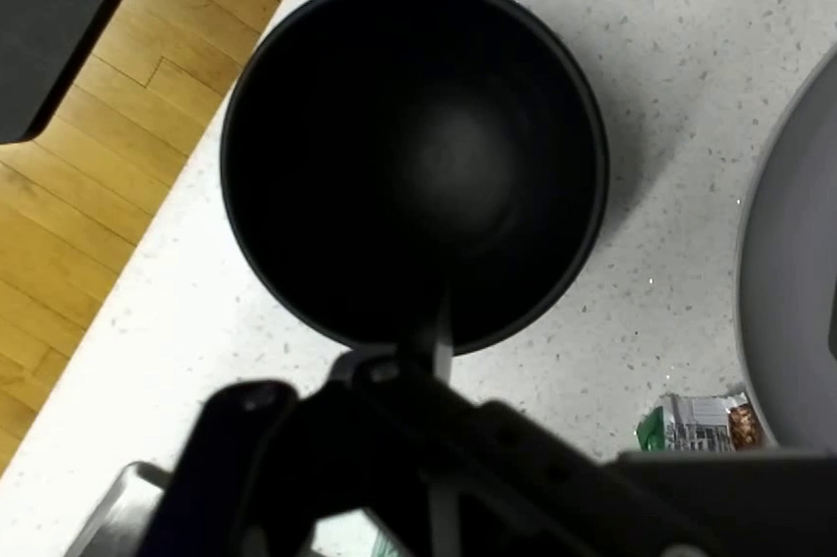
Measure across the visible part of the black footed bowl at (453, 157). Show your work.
Real size ≈ 12.1 cm
Opposite edges: (220, 144), (607, 177)
Size in pixels = √((607 - 220)² + (177 - 144)²) = 388 px
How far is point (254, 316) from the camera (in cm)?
29.5
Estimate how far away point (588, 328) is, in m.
0.29
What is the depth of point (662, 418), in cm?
29.3
